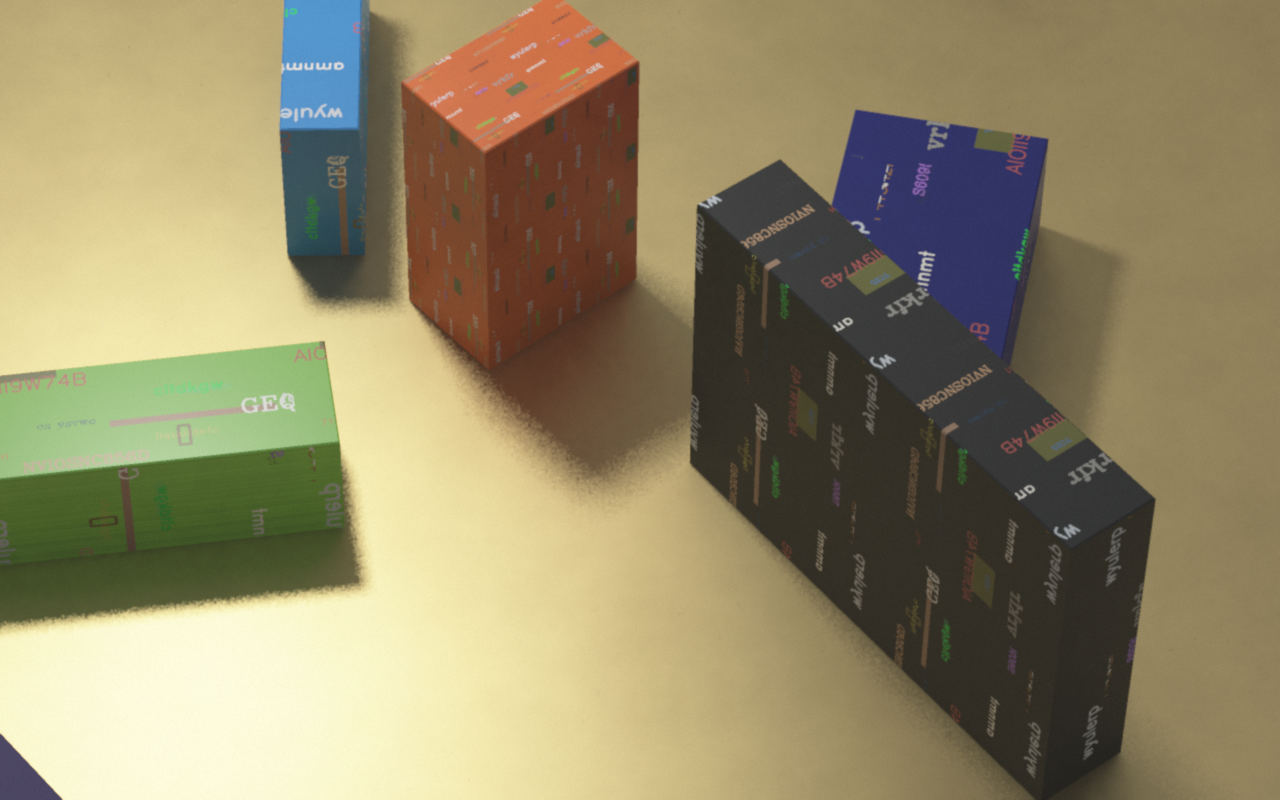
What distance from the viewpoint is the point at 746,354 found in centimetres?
228.8

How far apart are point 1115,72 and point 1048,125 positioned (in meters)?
0.056

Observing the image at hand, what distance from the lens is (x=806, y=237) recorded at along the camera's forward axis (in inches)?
88.31

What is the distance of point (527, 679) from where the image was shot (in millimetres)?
2303

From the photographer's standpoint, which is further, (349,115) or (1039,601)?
(349,115)

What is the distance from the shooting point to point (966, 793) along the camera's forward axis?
7.415 feet

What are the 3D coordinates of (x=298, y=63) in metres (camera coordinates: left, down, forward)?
(0.174, -0.171, 2.450)

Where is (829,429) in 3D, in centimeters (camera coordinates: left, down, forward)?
(-8.9, 1.4, 225.4)

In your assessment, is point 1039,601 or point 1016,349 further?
point 1016,349

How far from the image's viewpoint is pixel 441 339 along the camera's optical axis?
2450mm

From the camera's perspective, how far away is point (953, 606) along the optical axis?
2.234 metres

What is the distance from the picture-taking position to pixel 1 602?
2331mm

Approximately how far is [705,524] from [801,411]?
123 mm

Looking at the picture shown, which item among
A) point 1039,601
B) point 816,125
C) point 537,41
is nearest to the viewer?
point 1039,601

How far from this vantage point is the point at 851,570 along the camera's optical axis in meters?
2.303

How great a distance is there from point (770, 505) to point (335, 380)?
24.2 centimetres

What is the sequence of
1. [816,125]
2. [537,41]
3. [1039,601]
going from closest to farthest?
[1039,601] < [537,41] < [816,125]

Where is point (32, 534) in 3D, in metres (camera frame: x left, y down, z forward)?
(0.294, 0.065, 2.332)

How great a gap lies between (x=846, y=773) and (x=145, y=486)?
36.5 cm

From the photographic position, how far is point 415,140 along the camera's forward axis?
237.0 centimetres

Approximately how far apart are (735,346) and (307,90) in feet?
0.948

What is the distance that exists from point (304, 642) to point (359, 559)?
5.8 cm
